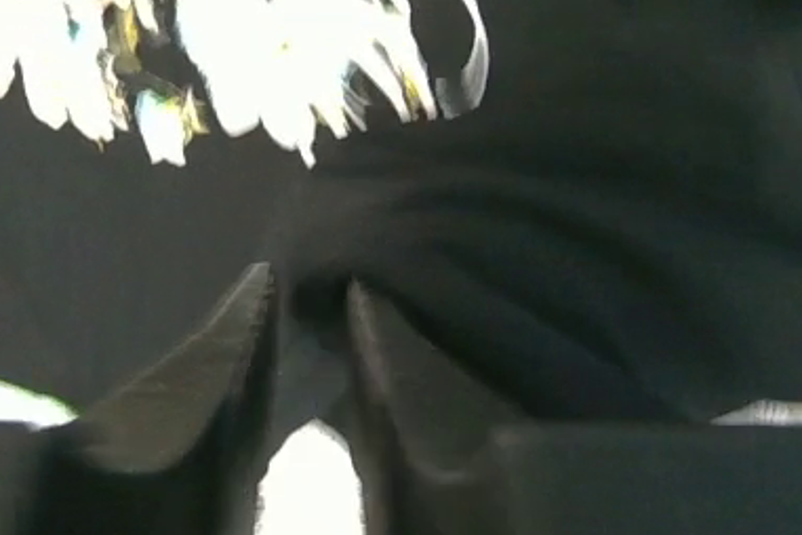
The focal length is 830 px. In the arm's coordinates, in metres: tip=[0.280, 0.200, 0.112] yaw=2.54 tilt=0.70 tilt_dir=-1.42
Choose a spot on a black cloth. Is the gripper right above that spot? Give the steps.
Black cloth: at (708, 201)
Spot straight below the gripper: (484, 134)
Gap right in the image ≈ 0.058 m
Gap up in the image ≈ -0.008 m
Image right, in the arm's axes = (cos(yaw), sin(yaw)) = (cos(2.54), sin(2.54)) = (-0.824, 0.566)
Image up, in the arm's axes = (-sin(yaw), cos(yaw)) = (-0.566, -0.824)
Move = gap right * image right + gap up * image up = 0.058 * (-0.824, 0.566) + (-0.008) * (-0.566, -0.824) = (-0.043, 0.039) m
Goal = tip + move = (0.280, 0.200) + (-0.043, 0.039) = (0.237, 0.239) m
Length of the move = sqrt((-0.043)^2 + 0.039^2) = 0.058 m
Lined up (within 0.02 m)? 0.058 >= 0.02, so no
